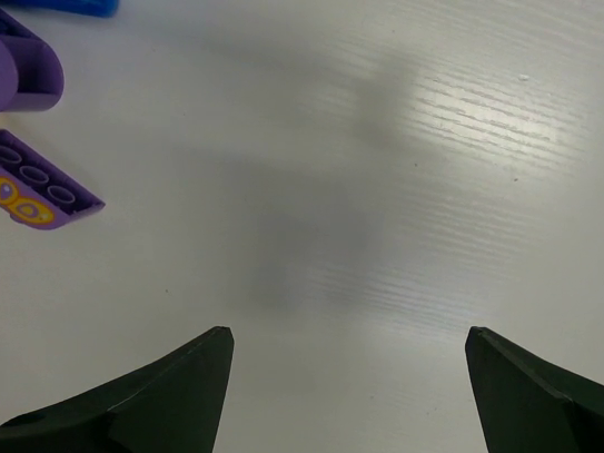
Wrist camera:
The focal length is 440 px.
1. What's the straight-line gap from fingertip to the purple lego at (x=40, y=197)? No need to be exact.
Roughly 18 centimeters.
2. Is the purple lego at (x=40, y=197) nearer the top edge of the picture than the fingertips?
Yes.
